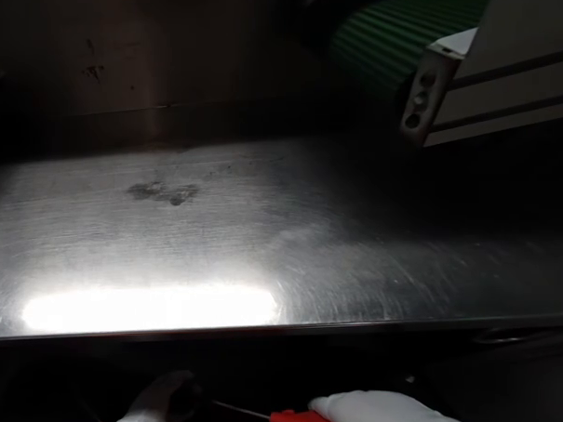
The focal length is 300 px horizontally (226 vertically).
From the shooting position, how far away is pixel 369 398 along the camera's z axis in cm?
30.6

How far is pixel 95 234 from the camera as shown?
27.9 centimetres

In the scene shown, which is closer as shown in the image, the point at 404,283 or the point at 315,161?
the point at 404,283

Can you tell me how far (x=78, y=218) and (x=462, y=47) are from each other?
353 mm

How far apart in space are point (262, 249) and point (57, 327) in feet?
0.690

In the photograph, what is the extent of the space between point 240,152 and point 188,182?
112 millimetres

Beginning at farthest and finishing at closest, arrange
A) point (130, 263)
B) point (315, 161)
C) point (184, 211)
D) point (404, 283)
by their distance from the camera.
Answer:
point (315, 161) → point (184, 211) → point (404, 283) → point (130, 263)

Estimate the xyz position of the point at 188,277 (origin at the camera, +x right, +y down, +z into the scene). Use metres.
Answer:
(-0.078, 0.078, 0.254)

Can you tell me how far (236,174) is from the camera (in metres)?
0.410

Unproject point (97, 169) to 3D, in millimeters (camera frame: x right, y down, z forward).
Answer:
(-254, -87, 386)

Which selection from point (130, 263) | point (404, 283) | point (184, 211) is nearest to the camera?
point (130, 263)

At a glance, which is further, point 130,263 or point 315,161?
point 315,161

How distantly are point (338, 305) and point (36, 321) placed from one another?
0.256m

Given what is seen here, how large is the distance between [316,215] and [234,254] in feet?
0.371

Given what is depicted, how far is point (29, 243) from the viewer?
0.250 meters

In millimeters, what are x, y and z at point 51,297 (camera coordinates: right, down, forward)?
(-196, 98, 203)

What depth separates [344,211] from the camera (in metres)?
0.378

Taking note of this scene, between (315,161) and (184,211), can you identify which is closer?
(184,211)

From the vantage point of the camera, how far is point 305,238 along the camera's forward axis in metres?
0.323

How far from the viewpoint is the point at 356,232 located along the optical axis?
344 mm

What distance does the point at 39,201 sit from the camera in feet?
1.016

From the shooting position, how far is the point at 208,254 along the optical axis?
0.282 metres

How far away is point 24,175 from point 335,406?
54.2 centimetres
